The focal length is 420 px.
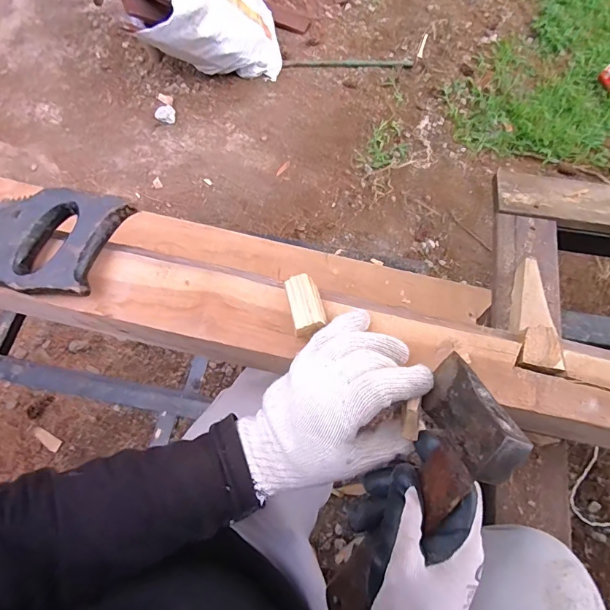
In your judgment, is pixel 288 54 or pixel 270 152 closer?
pixel 270 152

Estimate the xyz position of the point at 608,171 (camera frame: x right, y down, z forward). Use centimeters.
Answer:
(115.4, -50.6, 157.6)

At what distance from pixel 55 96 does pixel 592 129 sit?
7.151ft

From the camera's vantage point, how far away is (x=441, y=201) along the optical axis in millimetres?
1511

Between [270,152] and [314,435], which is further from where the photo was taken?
[270,152]

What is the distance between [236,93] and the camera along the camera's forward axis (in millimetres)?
1721

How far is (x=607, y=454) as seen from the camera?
1.200 m

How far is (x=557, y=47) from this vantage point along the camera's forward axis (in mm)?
1823

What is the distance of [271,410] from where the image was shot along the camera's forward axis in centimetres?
32.9

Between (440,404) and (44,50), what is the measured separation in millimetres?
2238

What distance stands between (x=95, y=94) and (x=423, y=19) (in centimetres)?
144.0

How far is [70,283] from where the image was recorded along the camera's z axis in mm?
371

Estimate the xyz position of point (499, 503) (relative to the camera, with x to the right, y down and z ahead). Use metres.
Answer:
(0.232, 0.238, 0.496)

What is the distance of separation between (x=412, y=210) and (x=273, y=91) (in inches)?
31.23

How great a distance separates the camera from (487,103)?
5.502 feet

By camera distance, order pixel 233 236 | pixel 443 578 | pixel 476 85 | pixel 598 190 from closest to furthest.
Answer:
pixel 443 578
pixel 598 190
pixel 233 236
pixel 476 85

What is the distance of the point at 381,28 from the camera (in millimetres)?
1812

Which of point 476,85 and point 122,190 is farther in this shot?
point 476,85

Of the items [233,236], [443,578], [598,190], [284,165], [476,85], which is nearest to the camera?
[443,578]

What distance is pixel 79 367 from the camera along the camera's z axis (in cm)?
130.6

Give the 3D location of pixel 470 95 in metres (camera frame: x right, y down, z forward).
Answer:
(0.674, -0.852, 1.693)

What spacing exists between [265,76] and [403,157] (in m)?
0.695

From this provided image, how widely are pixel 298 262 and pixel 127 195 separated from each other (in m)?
0.676
